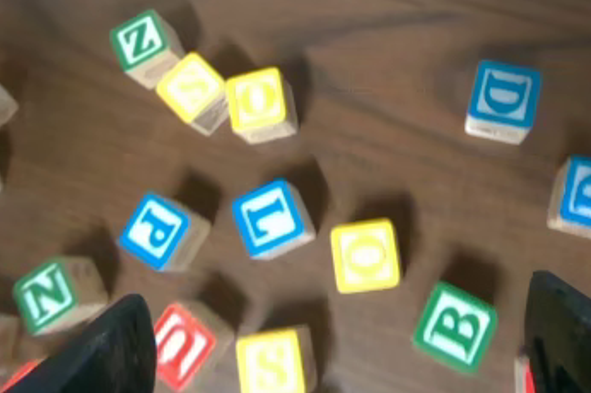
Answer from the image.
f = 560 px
Suppose the green-lettered block at (x=458, y=320) is to be moved into the yellow block at (x=364, y=241)'s column of the photo. Is the needed shift toward the right? No
Sliding the green-lettered block at (x=458, y=320) straight sideways out of the frame, which way is the longer trip, left or right? Left
If the photo were a map with north at the top, would the green-lettered block at (x=458, y=320) be north of the yellow block at (x=364, y=241)? No
